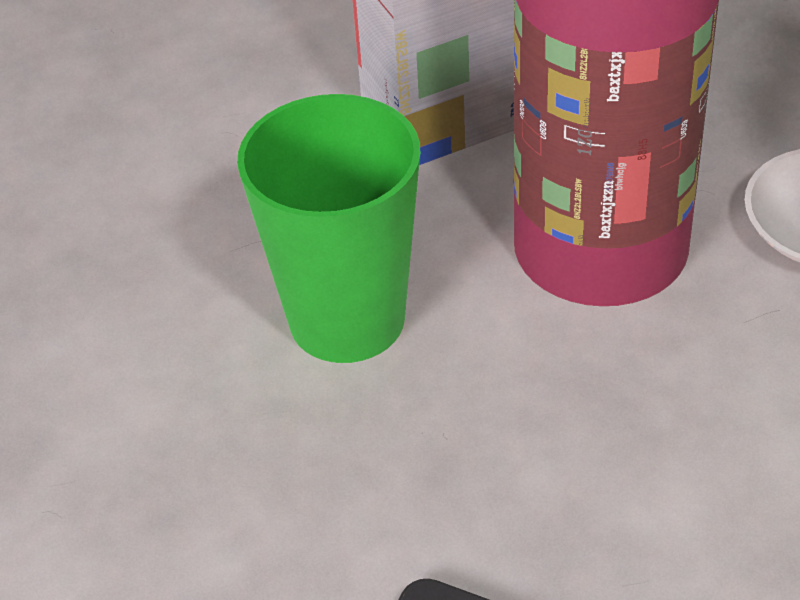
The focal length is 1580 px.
Give me the depth of the spot at pixel (209, 34). A rough figure will do. Don't use digits.
Answer: ninety-three centimetres
Give me the depth of the cup at pixel (339, 251). A rough figure will do. Don't use digits.
Answer: sixty-eight centimetres
Give me the depth of the spot at pixel (423, 76). A rough figure will do. Don't use digits.
Answer: eighty centimetres
Give me the depth of the spot at pixel (142, 401). A rough figure will do. Don't use digits.
Answer: seventy-four centimetres
Give me the depth of the spot at pixel (549, 59). A rough figure will do. Don't use digits.
Answer: sixty-seven centimetres
Give me the depth of the spot at pixel (562, 91). A rough figure will do. Don't use digits.
Answer: sixty-eight centimetres
The spot at pixel (741, 263) from the cup at pixel (339, 251), distance? A rough figure will do. Don't use digits.
Answer: twenty-two centimetres
depth of the spot at pixel (482, 70)
A rough figure will do. Don't use digits.
Answer: eighty-two centimetres
